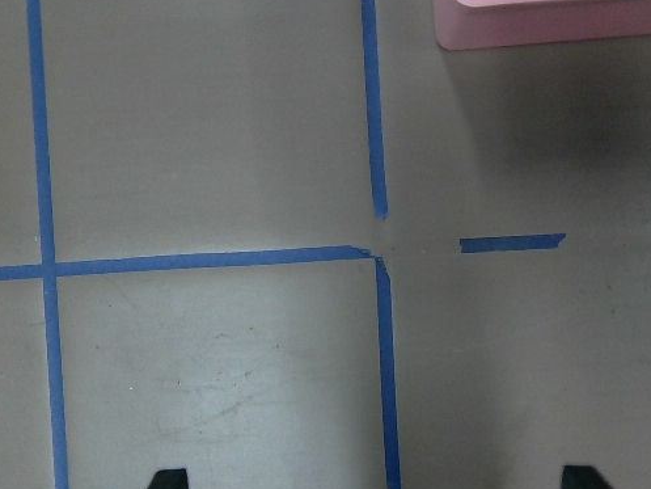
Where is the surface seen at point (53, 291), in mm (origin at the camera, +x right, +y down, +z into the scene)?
(-200, 35, 447)

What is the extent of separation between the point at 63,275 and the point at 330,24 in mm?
267

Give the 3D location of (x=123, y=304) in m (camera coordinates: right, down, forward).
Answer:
(-0.147, 0.044, 0.445)

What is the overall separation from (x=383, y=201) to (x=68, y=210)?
22.9cm

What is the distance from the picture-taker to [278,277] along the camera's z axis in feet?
1.447

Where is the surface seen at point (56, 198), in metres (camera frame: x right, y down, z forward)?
(-0.196, -0.033, 0.447)

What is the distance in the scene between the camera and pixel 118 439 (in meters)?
0.444

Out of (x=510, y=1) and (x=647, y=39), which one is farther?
(x=647, y=39)

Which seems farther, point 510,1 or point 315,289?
point 315,289

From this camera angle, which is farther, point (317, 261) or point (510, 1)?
point (317, 261)

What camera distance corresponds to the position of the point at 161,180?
1.458 feet

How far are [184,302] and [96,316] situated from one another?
66 millimetres

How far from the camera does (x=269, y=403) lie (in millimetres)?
441

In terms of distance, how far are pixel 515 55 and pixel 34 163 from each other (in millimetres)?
357

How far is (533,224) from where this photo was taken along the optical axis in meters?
0.435

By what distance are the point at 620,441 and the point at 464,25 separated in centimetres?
31.0

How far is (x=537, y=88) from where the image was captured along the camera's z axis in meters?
0.435

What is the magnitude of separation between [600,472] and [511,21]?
0.319 metres

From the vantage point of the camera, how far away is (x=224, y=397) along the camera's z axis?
0.442 m

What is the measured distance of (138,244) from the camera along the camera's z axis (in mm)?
445

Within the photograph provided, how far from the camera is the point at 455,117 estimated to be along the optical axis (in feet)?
1.434
